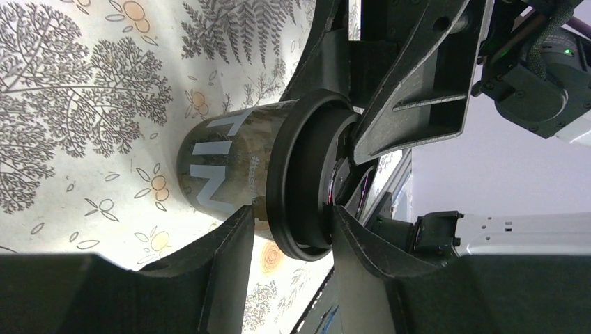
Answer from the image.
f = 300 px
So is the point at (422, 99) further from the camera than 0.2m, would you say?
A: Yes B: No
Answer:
B
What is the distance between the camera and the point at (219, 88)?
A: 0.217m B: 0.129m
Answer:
A
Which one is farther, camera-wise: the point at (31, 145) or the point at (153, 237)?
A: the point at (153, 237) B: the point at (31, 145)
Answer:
A
